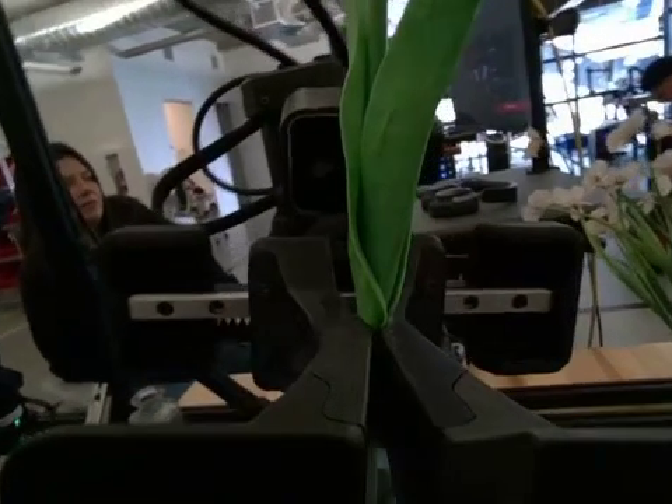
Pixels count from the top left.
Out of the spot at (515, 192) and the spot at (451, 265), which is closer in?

the spot at (451, 265)

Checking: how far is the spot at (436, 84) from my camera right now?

8.7 cm

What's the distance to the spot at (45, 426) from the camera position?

67.6 cm

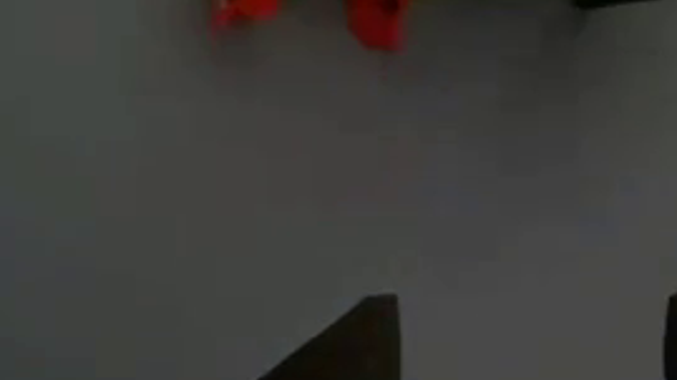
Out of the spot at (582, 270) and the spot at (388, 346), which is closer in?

the spot at (388, 346)

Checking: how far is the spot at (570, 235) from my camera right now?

29.5 cm

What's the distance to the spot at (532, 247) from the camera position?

28.7 cm

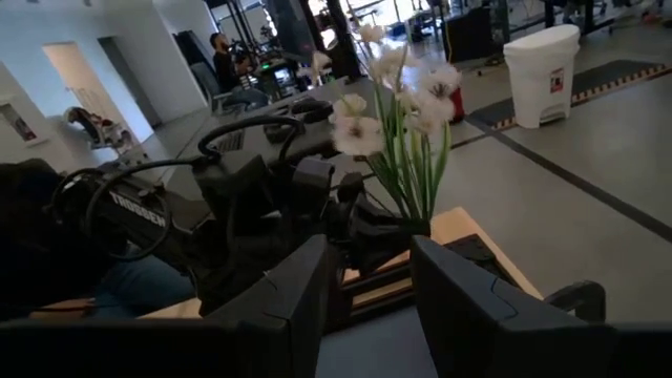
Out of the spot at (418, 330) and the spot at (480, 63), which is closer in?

the spot at (418, 330)

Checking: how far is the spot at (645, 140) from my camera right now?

198.9 cm

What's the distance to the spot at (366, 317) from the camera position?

49.8 cm

